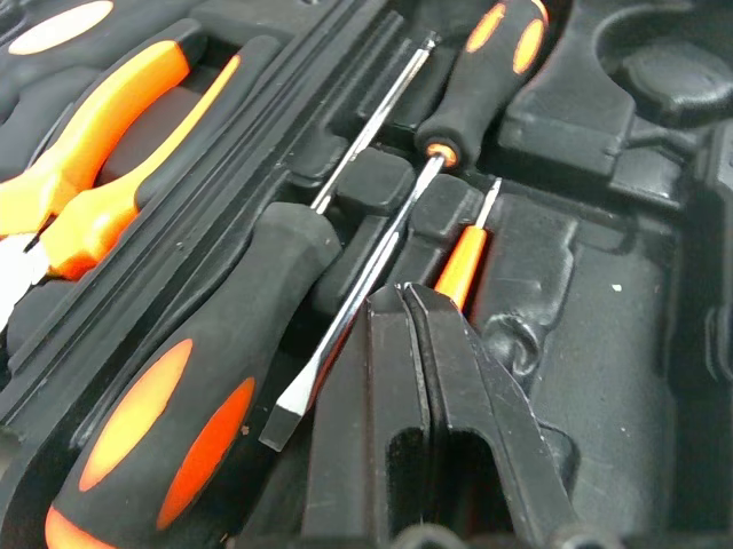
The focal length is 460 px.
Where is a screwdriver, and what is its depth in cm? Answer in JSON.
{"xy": [156, 448], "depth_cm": 8.2}
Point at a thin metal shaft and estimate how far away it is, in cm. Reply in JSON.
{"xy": [424, 52], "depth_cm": 15.9}
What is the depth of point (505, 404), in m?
0.074
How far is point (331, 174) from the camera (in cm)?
12.8
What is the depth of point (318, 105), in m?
0.139
